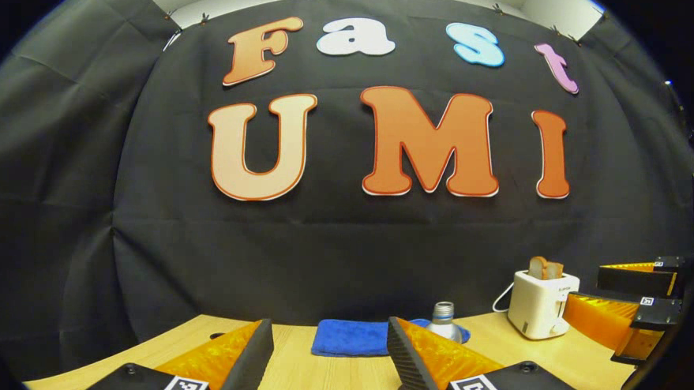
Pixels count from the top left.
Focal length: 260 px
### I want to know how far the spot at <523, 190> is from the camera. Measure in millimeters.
Approx. 577 millimeters.

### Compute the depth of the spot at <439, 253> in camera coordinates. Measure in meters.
Approx. 0.59 meters.

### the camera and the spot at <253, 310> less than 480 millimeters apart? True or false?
False.

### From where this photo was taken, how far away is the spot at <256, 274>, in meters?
Approx. 0.61 meters.

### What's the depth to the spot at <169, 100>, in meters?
Approx. 0.64 meters.

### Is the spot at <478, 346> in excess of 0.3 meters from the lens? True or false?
True.

